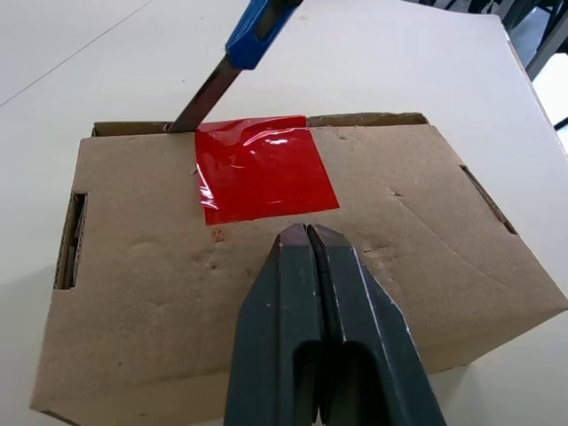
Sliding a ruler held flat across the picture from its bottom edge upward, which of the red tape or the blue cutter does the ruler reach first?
the red tape
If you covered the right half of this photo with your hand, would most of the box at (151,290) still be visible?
yes
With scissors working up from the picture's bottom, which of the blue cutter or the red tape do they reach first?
the red tape
